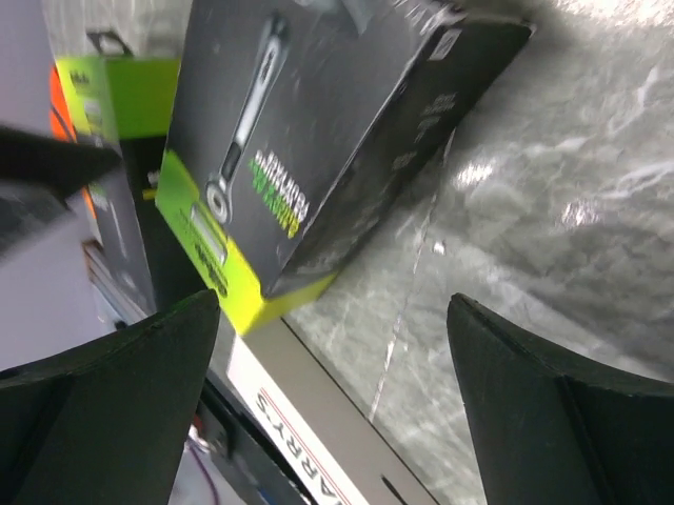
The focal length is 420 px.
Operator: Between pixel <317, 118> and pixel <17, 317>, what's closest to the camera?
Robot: pixel <317, 118>
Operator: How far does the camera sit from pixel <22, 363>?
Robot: roughly 63.6 centimetres
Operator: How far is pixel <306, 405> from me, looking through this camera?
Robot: roughly 24.9 centimetres
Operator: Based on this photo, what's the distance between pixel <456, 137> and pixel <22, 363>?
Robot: roughly 75.6 centimetres
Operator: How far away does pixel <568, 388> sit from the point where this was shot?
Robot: roughly 6.8 centimetres
